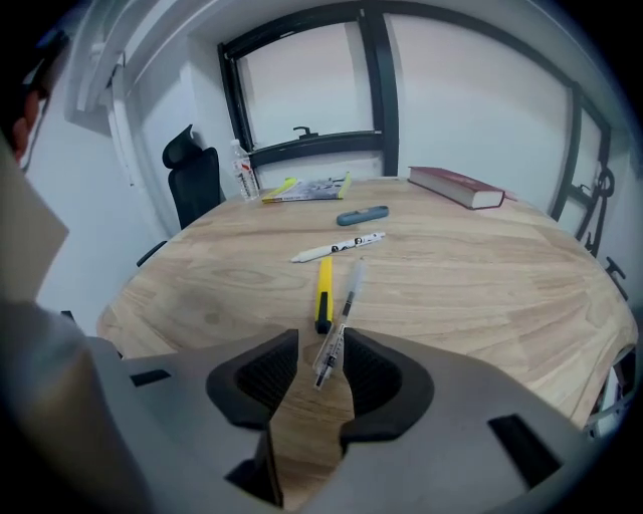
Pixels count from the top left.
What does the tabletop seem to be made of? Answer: Light-coloured wood
camera to the spot at (325, 290) longer than camera to the white pen at (340, 247)? Answer: no
Compute the depth of the yellow-edged booklet at (300, 189) in camera coordinates. [millimetres] Answer: Looks like 473 mm.
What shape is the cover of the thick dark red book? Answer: Rectangular
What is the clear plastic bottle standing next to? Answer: The bottle is next to the booklet with yellow edges.
